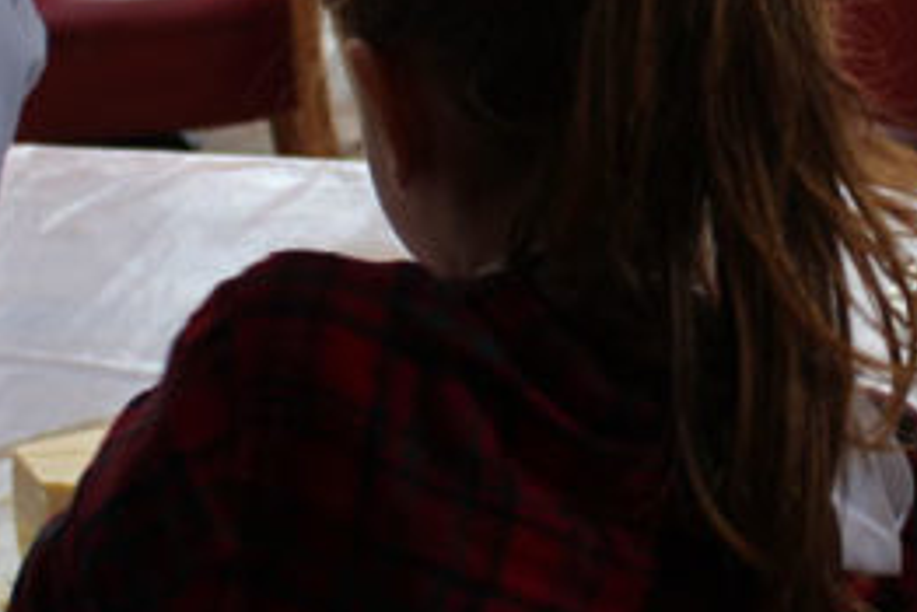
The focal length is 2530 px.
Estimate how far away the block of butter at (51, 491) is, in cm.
127.1
